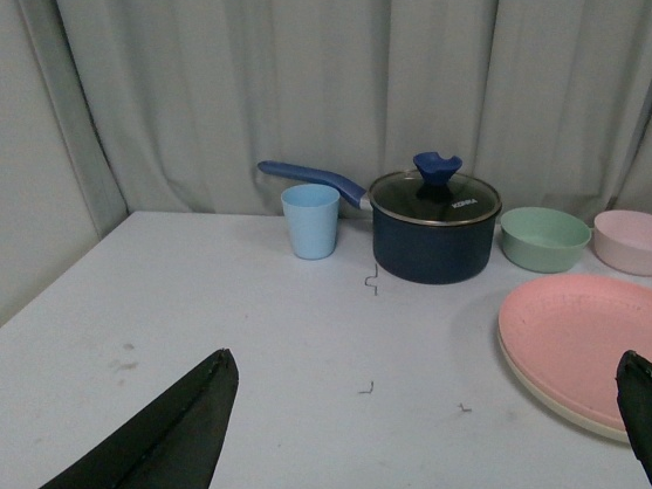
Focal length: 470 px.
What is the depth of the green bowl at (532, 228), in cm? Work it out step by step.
True size ≈ 11.5 cm
Edge pixels: (502, 239), (589, 239)
Size in the image = 589 - 502 = 87 px
Depth = focal length * true size / size in the image = 470 * 11.5 / 87 = 62.1 cm
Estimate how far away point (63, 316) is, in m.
0.525
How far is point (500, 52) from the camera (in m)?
0.564
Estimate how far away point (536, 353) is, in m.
0.469
